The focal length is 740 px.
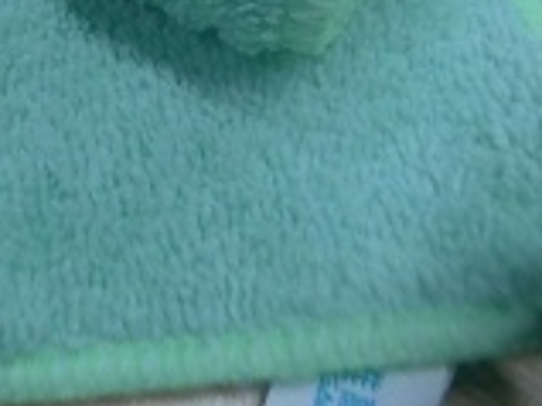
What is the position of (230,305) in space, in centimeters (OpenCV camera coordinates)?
(-0.5, 1.3, 9.3)

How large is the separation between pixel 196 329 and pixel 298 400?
1.8 cm

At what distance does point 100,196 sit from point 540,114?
61 mm

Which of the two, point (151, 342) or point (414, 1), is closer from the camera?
point (151, 342)

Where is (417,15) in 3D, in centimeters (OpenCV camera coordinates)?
(2.1, -2.8, 11.5)

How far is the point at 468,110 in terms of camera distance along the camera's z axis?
110 mm

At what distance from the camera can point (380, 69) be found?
0.111 m

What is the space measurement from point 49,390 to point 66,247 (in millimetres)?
18

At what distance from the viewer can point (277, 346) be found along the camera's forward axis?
93mm

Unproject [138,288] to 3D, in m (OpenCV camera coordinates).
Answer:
(-0.017, 0.011, 0.091)

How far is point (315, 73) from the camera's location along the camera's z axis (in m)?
0.109

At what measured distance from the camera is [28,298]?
0.088 metres

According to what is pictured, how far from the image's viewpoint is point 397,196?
0.103 metres

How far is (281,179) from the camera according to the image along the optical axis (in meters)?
0.101

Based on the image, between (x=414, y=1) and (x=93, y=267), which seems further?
(x=414, y=1)

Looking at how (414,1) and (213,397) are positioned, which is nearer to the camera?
(213,397)

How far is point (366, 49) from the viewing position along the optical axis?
0.366ft

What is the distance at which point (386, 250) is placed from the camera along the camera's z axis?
10.0 centimetres

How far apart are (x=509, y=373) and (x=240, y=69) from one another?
0.176 ft

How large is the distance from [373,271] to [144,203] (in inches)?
1.19
